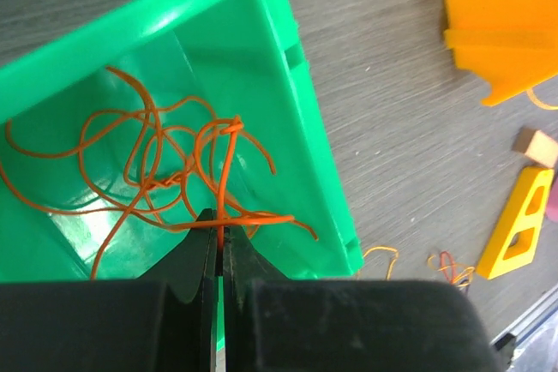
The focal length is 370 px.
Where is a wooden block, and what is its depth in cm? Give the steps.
Pixel: (537, 146)
Edge pixels: (532, 160), (545, 133)
Size in the image = sqrt((545 - 532)**2 + (160 - 133)**2) = 30 px
True size ~ 2.8 cm
Depth = focal length * true size / size in the image = 370 * 2.8 / 30 = 34.5 cm
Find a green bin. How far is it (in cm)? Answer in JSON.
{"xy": [201, 37], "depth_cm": 14.9}
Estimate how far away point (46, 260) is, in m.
0.146
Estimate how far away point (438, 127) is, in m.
0.299
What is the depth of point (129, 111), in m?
0.172
